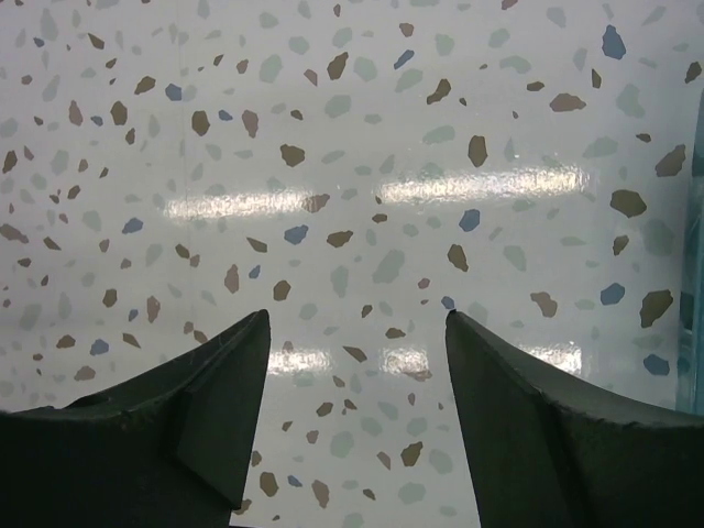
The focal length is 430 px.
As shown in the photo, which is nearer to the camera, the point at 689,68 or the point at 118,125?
the point at 689,68

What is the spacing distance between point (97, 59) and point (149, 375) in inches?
13.80

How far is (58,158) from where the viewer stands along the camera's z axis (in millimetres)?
347

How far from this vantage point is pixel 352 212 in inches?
11.87

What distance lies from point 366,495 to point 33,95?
0.410 meters

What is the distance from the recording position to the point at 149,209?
0.332m

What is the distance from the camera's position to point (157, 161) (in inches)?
12.97

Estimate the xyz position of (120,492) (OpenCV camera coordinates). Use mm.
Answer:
(-34, 32, 61)

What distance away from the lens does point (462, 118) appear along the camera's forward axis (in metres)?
0.285

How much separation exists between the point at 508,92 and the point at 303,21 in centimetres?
15.2

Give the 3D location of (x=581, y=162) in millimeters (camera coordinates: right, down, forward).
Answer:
(139, -69, 271)

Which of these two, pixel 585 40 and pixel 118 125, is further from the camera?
pixel 118 125

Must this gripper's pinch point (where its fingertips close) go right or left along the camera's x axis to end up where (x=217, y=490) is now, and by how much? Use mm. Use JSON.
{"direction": "left", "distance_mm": 31}

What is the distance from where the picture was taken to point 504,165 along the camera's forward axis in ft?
0.921

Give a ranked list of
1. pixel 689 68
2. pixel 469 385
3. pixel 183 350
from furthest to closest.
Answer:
pixel 183 350
pixel 689 68
pixel 469 385

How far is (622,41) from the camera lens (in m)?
0.264

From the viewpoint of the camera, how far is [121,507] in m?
0.063

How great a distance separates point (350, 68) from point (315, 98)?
3.2 cm

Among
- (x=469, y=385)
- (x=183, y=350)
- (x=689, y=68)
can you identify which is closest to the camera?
(x=469, y=385)

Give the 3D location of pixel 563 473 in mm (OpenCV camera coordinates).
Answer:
(30, 30, 64)

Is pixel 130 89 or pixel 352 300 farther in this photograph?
pixel 130 89

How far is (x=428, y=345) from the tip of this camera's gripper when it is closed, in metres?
0.156

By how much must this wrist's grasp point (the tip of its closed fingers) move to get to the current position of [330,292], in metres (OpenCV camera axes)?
(-0.020, -0.003, 0.157)

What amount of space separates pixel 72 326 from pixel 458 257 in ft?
1.024

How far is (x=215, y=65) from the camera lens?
12.50 inches

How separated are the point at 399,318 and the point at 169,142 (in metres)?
0.218

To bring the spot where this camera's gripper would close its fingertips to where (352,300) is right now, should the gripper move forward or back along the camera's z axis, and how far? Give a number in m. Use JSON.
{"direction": "forward", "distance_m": 0.154}
